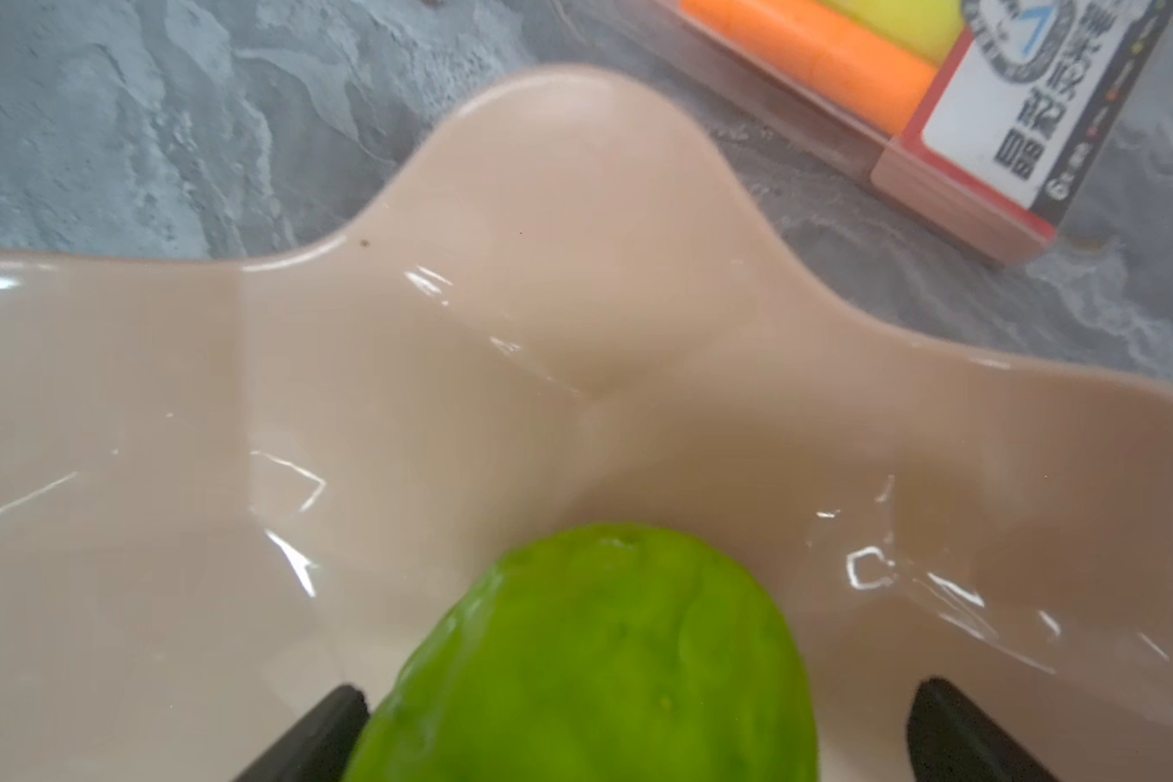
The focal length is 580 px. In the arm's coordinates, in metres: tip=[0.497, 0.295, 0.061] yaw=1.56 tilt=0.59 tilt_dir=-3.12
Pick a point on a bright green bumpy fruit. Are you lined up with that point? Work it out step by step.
Bright green bumpy fruit: pixel (585, 764)
Where the gripper would land: (628, 715)
Gap right in the image ≈ -0.004 m
Gap up in the image ≈ 0.008 m (measured parallel to the ground, though from here the point appears below the landing spot)
Image right, in the arm's axes = (cos(yaw), sin(yaw)) = (cos(1.56), sin(1.56)) = (0.011, 1.000)
Image up, in the arm's axes = (-sin(yaw), cos(yaw)) = (-1.000, 0.011)
Move = gap right * image right + gap up * image up = -0.004 * (0.011, 1.000) + 0.008 * (-1.000, 0.011) = (-0.008, -0.004) m
Target = tip + move = (0.497, 0.295) + (-0.008, -0.004) = (0.489, 0.291) m
Length of the move = sqrt((-0.008)^2 + (-0.004)^2) = 0.009 m
Lined up (within 0.02 m)? 0.009 < 0.02, so yes
